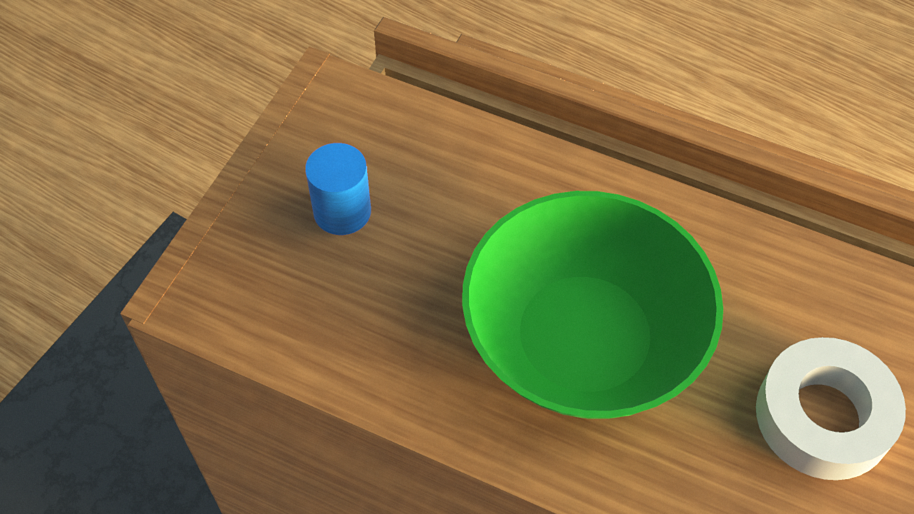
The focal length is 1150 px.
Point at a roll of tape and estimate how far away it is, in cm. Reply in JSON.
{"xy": [848, 378], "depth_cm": 51.6}
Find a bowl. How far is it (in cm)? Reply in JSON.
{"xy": [593, 304], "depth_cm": 54.6}
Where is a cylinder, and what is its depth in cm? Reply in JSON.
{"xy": [338, 188], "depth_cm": 54.0}
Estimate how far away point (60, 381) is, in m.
1.218
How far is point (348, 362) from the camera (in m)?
0.534
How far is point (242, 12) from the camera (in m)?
2.588
